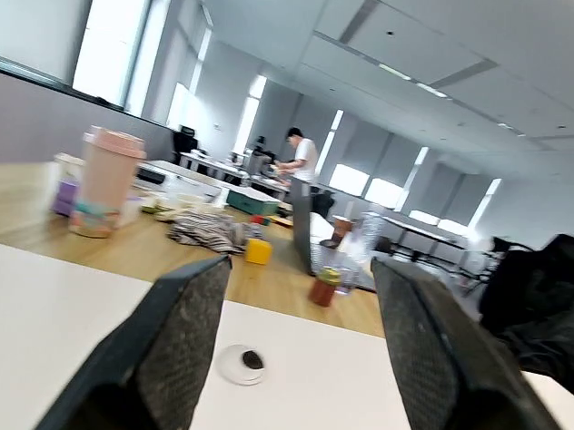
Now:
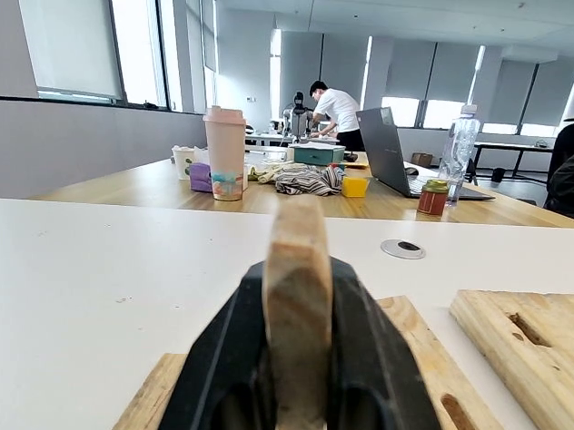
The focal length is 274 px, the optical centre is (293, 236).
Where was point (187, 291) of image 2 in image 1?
out of view
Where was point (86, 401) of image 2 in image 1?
out of view
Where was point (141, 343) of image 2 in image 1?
out of view
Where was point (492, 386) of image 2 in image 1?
out of view
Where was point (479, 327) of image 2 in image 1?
out of view
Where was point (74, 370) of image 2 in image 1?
out of view
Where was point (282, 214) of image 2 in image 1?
moved
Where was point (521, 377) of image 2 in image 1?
out of view
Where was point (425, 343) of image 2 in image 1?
out of view
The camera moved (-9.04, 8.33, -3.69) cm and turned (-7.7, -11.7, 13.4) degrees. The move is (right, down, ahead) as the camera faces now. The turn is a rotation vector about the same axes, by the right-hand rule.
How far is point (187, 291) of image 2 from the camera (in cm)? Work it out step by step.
Same point in image 1: out of view, so can't triangulate
Depth by eye ≈ 22.7 cm
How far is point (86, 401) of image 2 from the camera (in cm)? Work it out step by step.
Same point in image 1: out of view, so can't triangulate
Depth by eye ≈ 14.2 cm
